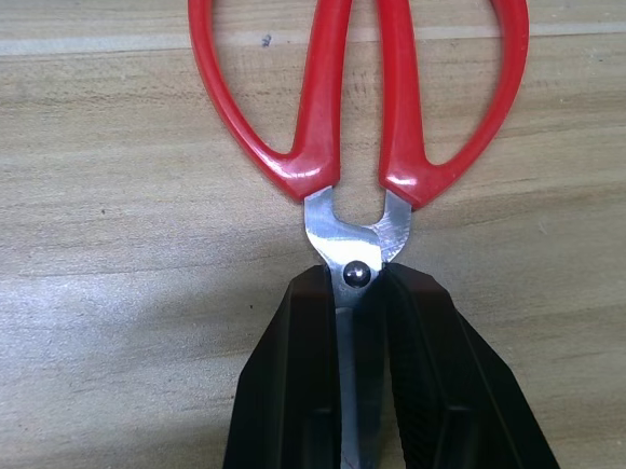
How do the surface at x=413, y=297 and the red-handled scissors near x=325, y=107 compare, which is closer to the camera?
the surface at x=413, y=297
Compute the depth of the surface at x=597, y=128 in camera coordinates. Measure in centimetres. Roughly is fine.
12 centimetres
Is the surface at x=433, y=289 more than 4.3 centimetres from where the picture was taken? Return a boolean.
true
Estimate the camera's range to the surface at x=163, y=141. Measure in centimetres. Roughly is fine.
11 centimetres
Based on this photo, what's the distance between the surface at x=433, y=289 and the red-handled scissors near x=325, y=107? Measure in centimetres. Roughly is fine.
5 centimetres
What's the camera's distance to the surface at x=326, y=57? Measure in centimetres. Roughly is fine.
10 centimetres
